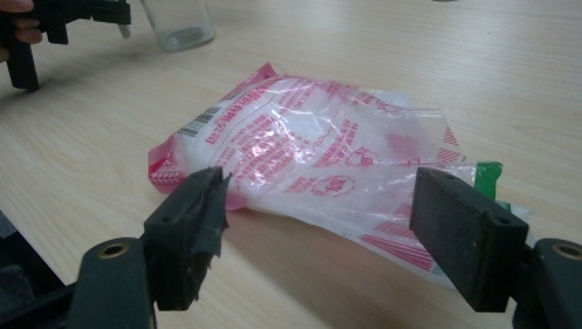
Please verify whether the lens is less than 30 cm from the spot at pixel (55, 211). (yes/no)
yes
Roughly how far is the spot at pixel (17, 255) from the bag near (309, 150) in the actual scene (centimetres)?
roughly 19.7 cm
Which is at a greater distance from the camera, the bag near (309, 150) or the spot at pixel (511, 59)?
the spot at pixel (511, 59)
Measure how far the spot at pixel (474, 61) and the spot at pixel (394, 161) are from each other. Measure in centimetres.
roughly 19.8 cm
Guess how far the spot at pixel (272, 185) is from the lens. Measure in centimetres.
roughly 15.7 cm
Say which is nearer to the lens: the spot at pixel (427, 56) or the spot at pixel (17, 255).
the spot at pixel (17, 255)
